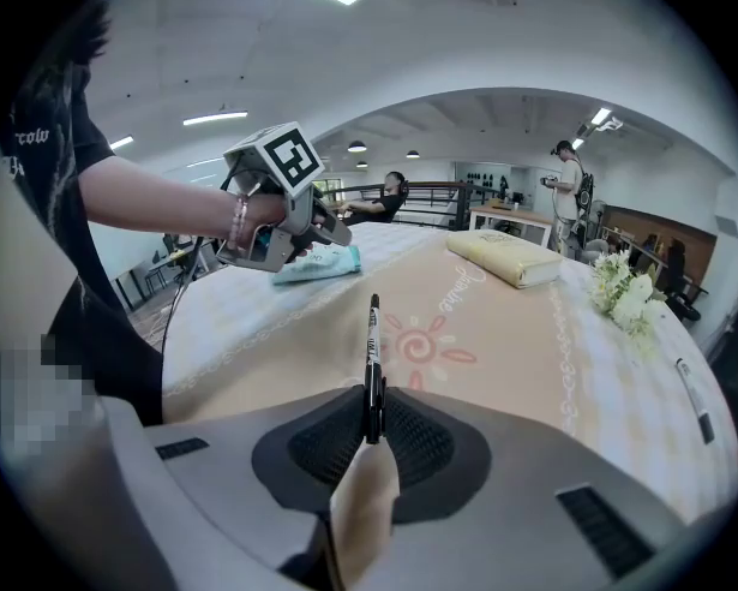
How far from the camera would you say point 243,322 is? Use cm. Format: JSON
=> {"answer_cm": 23.1}
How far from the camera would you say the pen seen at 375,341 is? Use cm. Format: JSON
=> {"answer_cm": 13.2}
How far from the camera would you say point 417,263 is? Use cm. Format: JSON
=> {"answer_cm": 35.9}
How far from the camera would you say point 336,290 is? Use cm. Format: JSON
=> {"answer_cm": 29.1}
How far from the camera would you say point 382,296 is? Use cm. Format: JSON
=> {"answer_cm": 26.5}
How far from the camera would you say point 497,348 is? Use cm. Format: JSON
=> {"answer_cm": 15.9}
